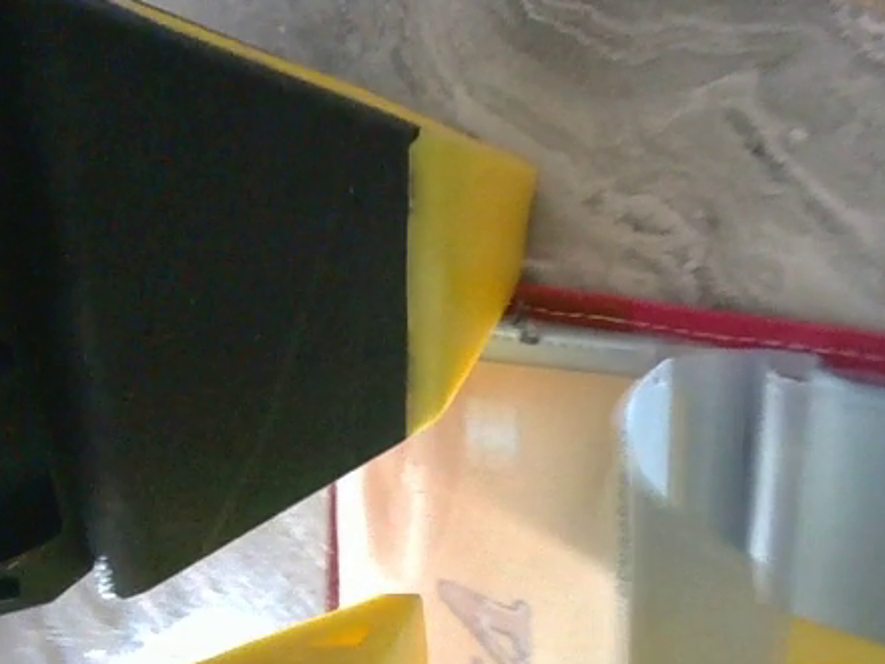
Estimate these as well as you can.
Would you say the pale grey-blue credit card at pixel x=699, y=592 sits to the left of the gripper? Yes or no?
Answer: no
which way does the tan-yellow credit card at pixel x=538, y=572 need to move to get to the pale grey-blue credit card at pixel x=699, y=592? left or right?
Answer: right
